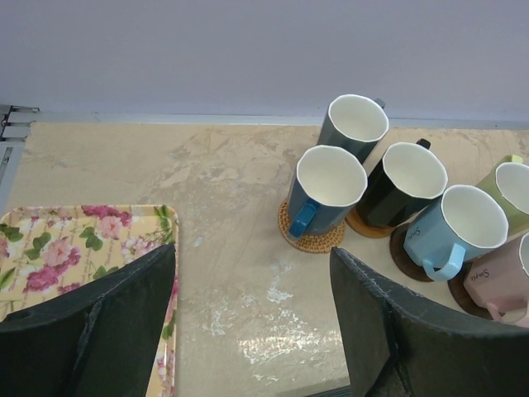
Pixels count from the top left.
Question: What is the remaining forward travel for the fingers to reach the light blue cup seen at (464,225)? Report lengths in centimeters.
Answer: About 15.8 centimeters

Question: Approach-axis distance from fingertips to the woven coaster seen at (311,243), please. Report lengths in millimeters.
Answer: About 172 millimeters

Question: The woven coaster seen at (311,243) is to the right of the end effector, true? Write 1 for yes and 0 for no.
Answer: 1

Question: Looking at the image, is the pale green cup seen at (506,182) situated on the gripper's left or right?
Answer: Right

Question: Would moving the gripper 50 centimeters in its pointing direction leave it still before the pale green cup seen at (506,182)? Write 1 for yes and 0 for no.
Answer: 0

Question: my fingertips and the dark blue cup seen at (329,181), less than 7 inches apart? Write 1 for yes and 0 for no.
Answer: 0

